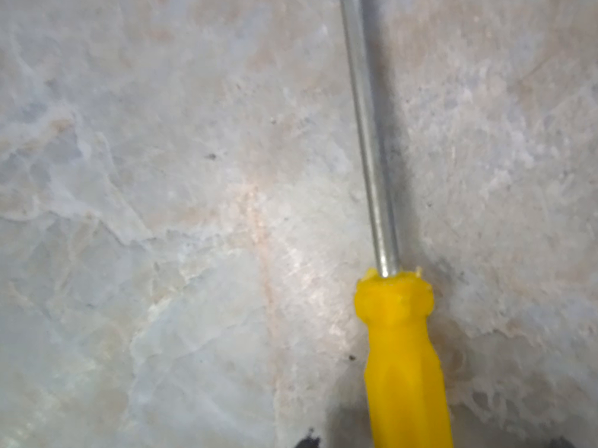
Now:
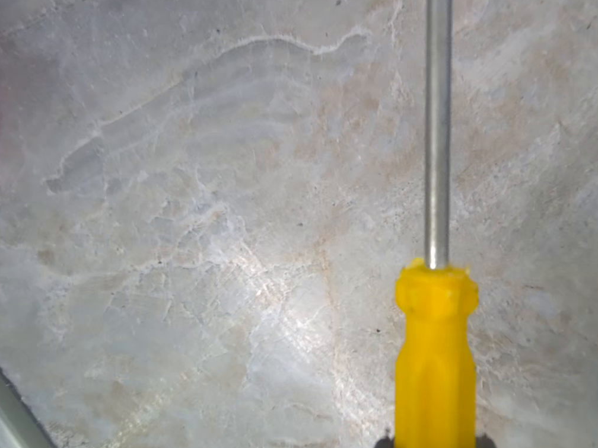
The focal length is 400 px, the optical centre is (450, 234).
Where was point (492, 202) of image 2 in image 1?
[581, 141]
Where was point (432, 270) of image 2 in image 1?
moved
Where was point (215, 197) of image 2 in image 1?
[53, 92]
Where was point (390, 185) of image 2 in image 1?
[384, 91]
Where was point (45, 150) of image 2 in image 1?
out of view
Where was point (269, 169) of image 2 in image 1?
[149, 42]
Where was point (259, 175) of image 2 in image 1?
[131, 53]
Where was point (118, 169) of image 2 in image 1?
out of view
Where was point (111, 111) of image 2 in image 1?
out of view
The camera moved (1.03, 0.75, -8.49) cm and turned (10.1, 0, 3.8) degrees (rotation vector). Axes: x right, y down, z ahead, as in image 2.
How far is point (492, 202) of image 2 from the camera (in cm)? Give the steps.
Same point in image 1: (581, 141)
Lens distortion: small, but non-square pixels can throw off triangulation
Depth by eye ≈ 17.8 cm
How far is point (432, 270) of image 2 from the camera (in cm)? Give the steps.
Same point in image 1: it moved, so can't triangulate
Depth by eye ≈ 8.1 cm
